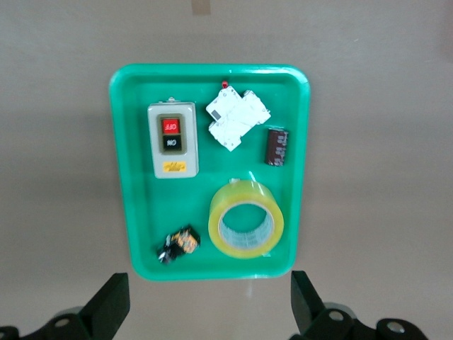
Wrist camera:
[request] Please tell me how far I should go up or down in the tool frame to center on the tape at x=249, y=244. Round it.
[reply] 7 cm down.
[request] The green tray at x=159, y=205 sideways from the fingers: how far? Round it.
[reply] 10 cm left.
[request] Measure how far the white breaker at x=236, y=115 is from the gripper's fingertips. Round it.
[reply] 24 cm.
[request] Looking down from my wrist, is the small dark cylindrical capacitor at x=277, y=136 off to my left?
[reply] No.
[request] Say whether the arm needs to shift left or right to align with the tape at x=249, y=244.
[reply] Right.
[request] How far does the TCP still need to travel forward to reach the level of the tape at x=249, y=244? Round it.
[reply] 26 cm.
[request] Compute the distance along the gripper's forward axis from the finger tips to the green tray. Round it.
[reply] 27 cm.
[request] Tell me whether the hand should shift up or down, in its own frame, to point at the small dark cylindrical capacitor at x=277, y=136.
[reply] Up.
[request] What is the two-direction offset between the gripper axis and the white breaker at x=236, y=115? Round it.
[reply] 2 cm right, then 12 cm up.
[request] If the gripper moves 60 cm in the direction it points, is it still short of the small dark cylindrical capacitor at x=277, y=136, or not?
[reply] No.
